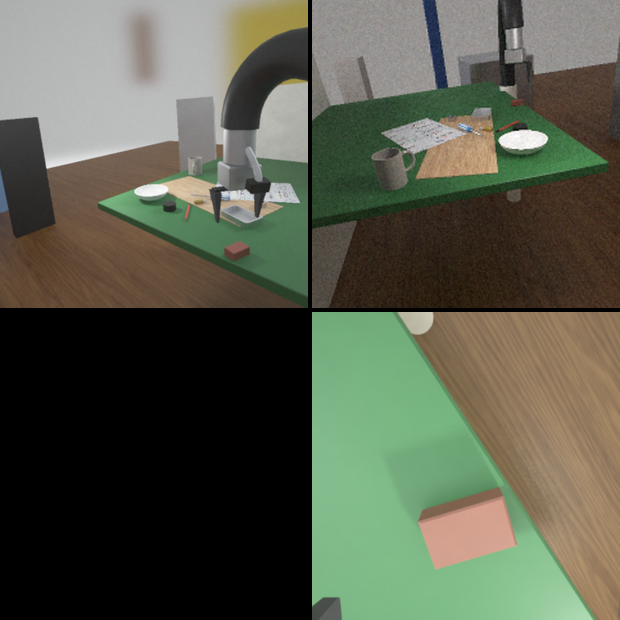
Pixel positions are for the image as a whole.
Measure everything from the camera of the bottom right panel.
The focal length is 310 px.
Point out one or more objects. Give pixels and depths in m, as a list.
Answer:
- block (467, 528): 0.177 m

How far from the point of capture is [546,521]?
38.15 inches

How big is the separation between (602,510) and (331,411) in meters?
0.950

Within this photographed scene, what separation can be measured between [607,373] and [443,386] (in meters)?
0.843

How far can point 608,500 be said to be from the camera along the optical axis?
0.958 meters

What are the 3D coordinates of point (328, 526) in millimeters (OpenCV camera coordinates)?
(-88, 39, 199)

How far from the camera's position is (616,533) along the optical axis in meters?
0.981

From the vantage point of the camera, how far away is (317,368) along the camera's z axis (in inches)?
7.03

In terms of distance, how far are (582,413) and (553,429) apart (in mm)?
95

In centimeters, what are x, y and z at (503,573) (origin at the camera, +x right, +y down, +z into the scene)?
(2.6, 7.3, 20.7)

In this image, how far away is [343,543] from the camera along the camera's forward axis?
0.201m

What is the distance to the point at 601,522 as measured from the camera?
972 millimetres

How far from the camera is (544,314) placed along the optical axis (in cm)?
84.3

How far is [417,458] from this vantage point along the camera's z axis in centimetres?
19.0
